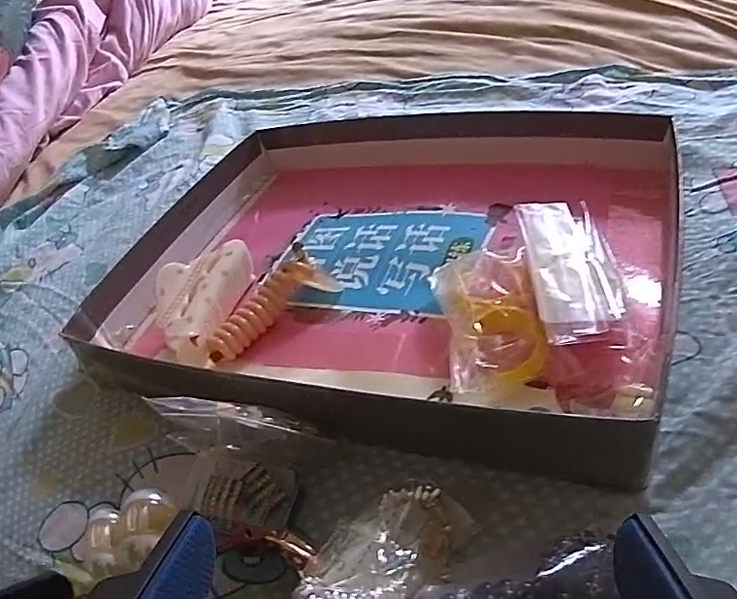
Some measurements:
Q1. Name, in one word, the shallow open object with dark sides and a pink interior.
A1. Box

Q2. the box located at (371,418) or pixel (588,184) nearer to camera
Use a full sentence.
A2. In the comparison between the box located at (371,418) and pixel (588,184), the closer to the camera is the box located at (371,418).

Q3. Distance from camera to pixel (136,298): does it exceed 65 centimetres? True or false?
A3. False

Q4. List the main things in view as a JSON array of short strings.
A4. ["shallow open box with dark sides", "blue panel with white Chinese characters", "whitish spotted item", "orange ridged item", "yellow item in clear plastic packaging", "shiny clear packet", "small items in clear plastic bags", "patterned light blue-green cloth", "orange-tan cloth", "pink cloth", "blue and black gripper tips"]

Q5. What is the depth value of pixel (586,586), in centimetres? Use a full sentence.
A5. The range from the camera to pixel (586,586) is 14.9 centimetres.

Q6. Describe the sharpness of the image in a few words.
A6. Somewhat soft, with smeared fine detail

